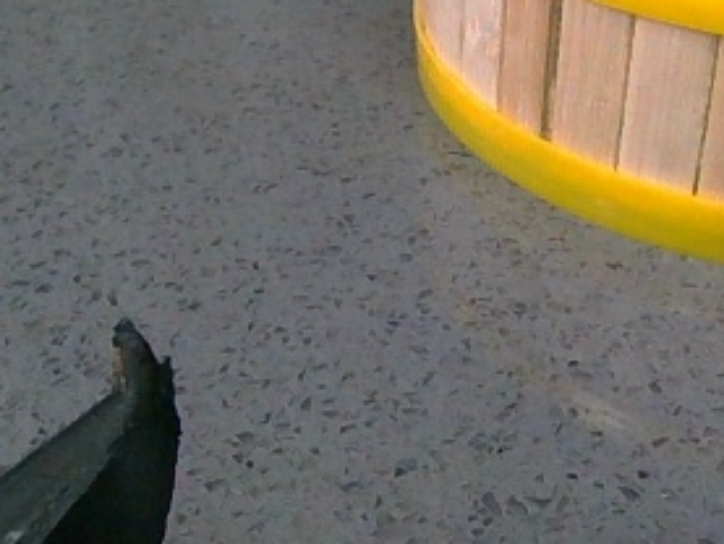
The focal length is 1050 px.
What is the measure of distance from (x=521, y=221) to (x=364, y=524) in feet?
0.297

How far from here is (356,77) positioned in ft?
0.979

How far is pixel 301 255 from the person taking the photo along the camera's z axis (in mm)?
231

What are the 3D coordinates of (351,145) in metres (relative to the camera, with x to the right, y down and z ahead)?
(-0.002, -0.032, 0.267)

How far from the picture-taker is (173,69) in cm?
30.6

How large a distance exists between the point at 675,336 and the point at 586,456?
0.125 ft

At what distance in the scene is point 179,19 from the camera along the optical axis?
0.334m

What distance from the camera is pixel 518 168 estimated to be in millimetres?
243

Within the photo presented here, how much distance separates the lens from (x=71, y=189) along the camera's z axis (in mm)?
256

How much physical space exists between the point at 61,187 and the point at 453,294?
101mm

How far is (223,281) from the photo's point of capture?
0.736ft

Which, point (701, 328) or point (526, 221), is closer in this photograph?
point (701, 328)

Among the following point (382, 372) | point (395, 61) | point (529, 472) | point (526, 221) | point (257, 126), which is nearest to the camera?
point (529, 472)

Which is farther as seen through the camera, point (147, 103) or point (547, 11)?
point (147, 103)

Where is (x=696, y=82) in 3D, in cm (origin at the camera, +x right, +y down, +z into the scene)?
(6.7, -3.8, 20.1)

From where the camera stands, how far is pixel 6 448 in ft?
0.622

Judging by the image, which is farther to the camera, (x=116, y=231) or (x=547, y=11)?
(x=116, y=231)

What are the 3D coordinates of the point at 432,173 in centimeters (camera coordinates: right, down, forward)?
(1.8, -2.4, 25.5)

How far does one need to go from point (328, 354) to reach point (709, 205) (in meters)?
0.085

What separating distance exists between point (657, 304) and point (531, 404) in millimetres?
40

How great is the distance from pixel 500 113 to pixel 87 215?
0.319ft

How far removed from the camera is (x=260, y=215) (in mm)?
244

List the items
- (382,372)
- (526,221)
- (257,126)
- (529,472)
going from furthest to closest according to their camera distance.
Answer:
(257,126), (526,221), (382,372), (529,472)
